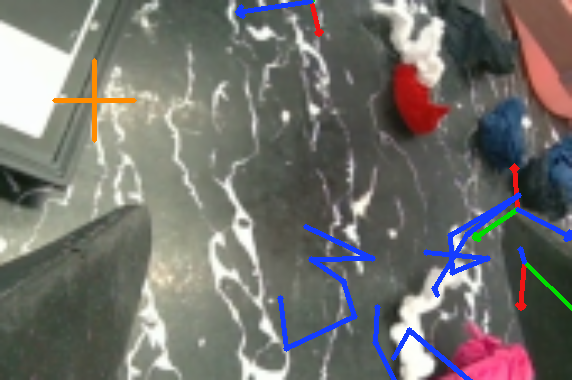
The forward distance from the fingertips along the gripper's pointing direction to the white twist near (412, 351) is 3.9 cm.
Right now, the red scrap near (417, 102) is 23.2 cm from the gripper tips.
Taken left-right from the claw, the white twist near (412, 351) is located 4.3 cm right.
